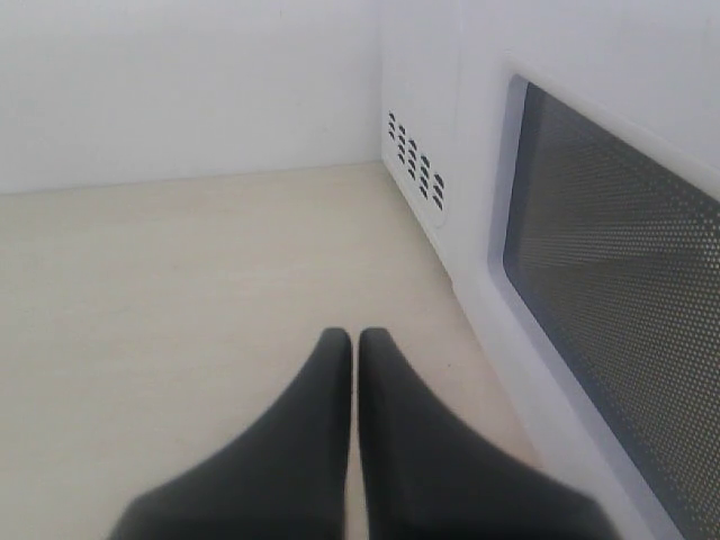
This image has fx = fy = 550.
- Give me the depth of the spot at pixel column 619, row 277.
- approximately 22.7 centimetres
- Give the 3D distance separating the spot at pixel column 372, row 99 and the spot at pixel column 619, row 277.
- approximately 45.7 centimetres
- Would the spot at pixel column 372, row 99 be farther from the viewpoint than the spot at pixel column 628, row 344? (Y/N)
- Y
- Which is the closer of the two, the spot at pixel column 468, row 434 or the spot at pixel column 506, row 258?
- the spot at pixel column 468, row 434
